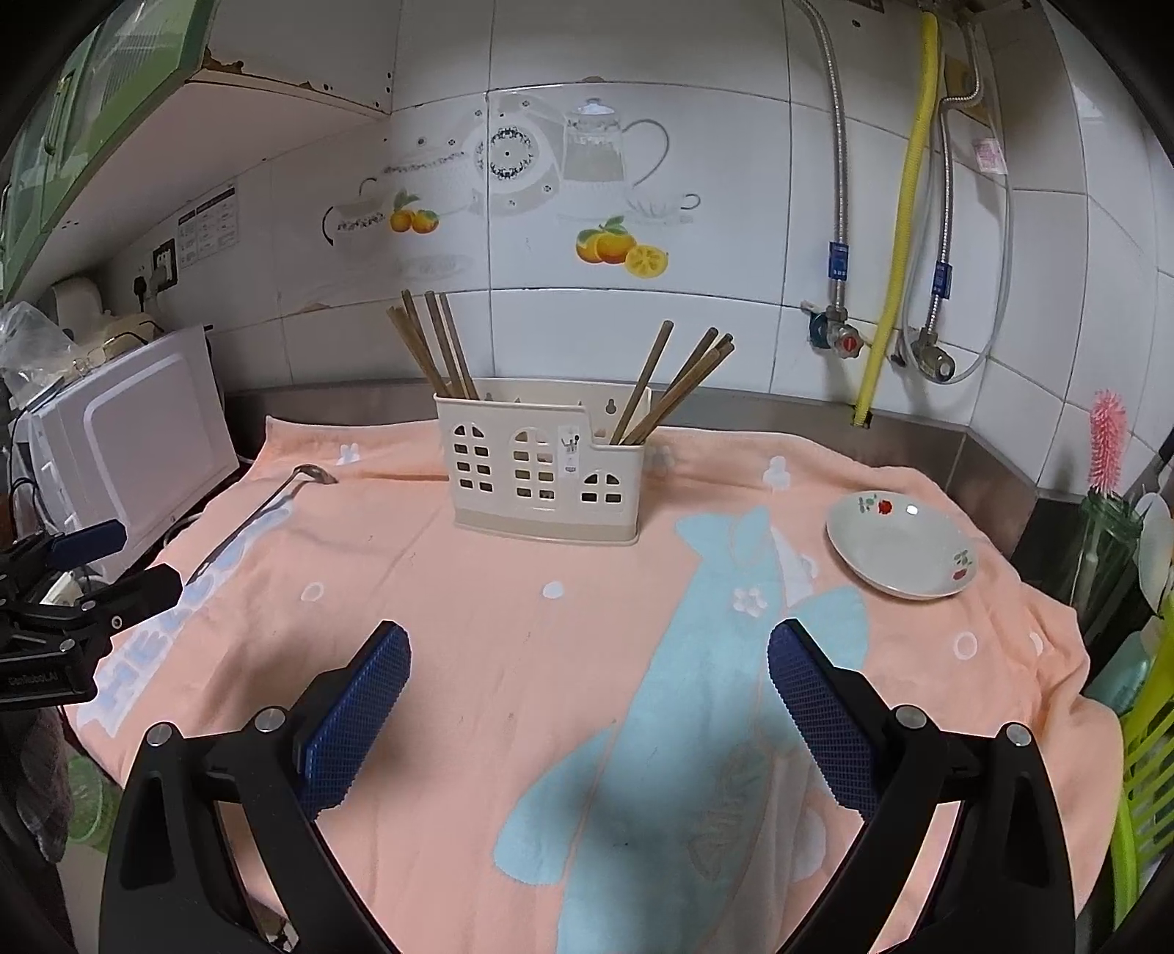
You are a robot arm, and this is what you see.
Can you confirm whether the cream plastic utensil holder located at (532, 461) is wider than 36 cm? (yes/no)
No
hey, in this photo is the small white plate located at (899, 544) on the left or right side of the cream plastic utensil holder located at (532, 461)?
Right
